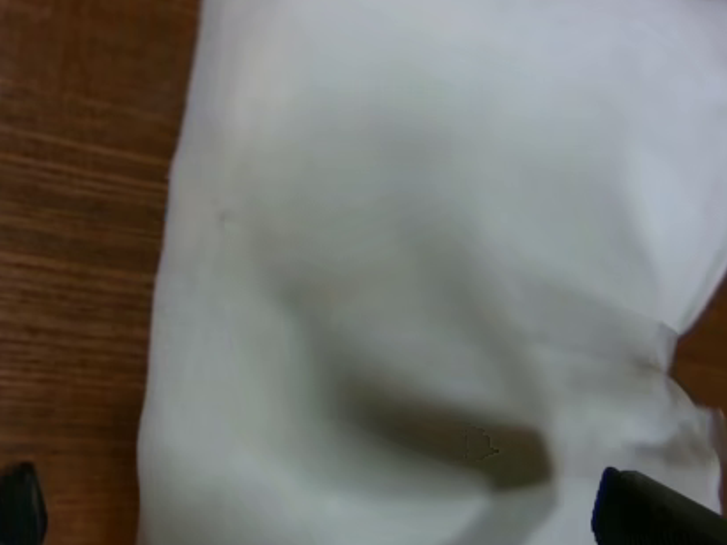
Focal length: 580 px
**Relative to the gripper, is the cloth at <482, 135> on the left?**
no

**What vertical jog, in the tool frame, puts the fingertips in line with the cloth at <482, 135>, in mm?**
up 41 mm

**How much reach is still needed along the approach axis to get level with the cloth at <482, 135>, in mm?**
99 mm

